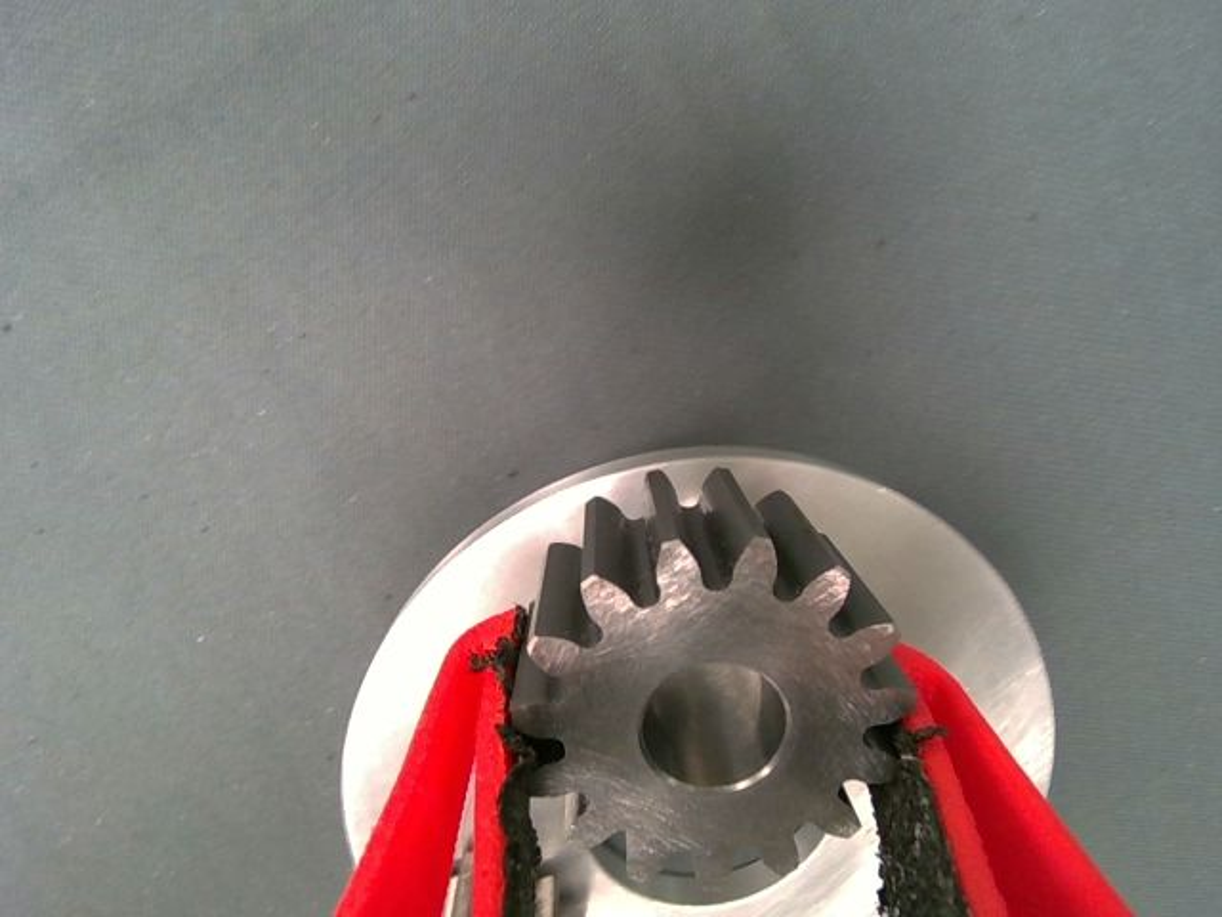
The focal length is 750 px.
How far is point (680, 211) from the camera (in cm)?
11.9
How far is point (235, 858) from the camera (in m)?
0.144
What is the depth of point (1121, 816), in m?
0.160
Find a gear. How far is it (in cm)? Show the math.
Position in the image: (711, 677)
Endpoints: (583, 547), (815, 826)
Apparent size = √((815 − 583)² + (826 − 547)²) = 363 px
Physical size ≈ 4.0 cm
Distance = focal length × physical size / apparent size = 750 × 4.0 / 363 = 8.3 cm
